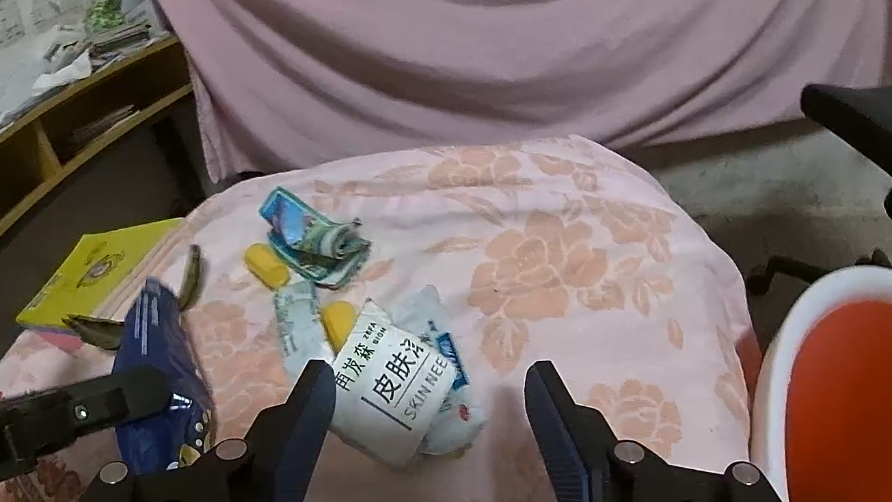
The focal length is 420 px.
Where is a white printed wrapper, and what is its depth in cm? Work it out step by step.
Location: (392, 382)
Opposite edges: (336, 359), (437, 413)
Size in the image = sqrt((437 - 336)^2 + (413 - 359)^2) = 115 px
Physical size: about 3.4 cm
Distance = focal length * physical size / size in the image = 420 * 3.4 / 115 = 12.4 cm
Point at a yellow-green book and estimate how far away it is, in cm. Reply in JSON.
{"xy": [100, 258], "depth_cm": 31.8}
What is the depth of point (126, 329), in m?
0.15
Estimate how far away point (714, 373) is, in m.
0.13
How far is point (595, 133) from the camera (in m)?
0.80
